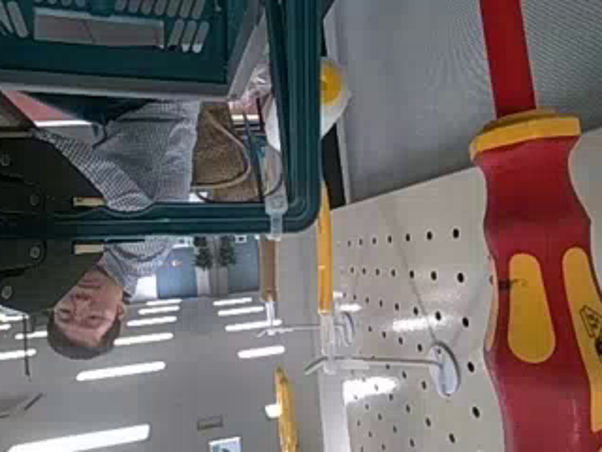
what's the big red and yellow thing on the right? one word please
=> screwdriver
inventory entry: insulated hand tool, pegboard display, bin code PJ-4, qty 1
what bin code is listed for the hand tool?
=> the bin code listed is PJ-4.
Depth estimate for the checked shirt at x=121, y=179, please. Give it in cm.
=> 95.1 centimeters
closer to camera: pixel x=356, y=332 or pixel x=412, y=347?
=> pixel x=412, y=347
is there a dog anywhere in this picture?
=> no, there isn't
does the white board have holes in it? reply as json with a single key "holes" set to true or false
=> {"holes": true}
